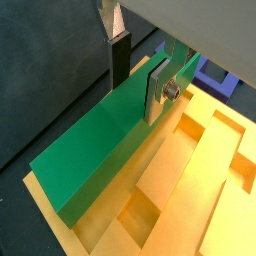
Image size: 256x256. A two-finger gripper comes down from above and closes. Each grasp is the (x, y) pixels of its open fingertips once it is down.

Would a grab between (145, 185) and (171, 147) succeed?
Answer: No

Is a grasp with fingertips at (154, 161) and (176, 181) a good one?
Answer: No

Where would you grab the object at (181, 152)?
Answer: [[145, 153], [187, 191]]

